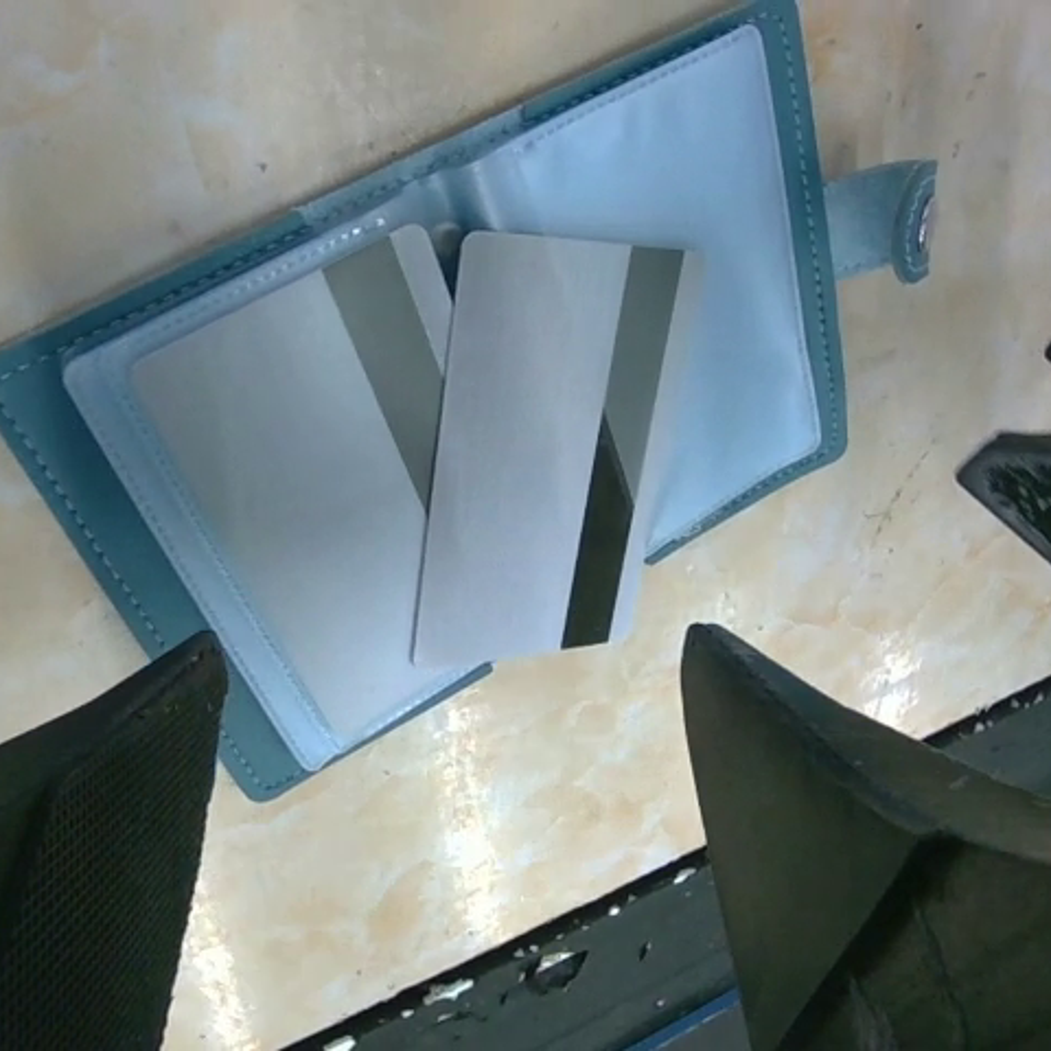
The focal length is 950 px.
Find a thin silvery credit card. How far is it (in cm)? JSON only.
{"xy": [576, 307], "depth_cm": 17.6}
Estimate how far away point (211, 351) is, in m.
0.149
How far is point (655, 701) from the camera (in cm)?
24.2
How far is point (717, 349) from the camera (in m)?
0.195
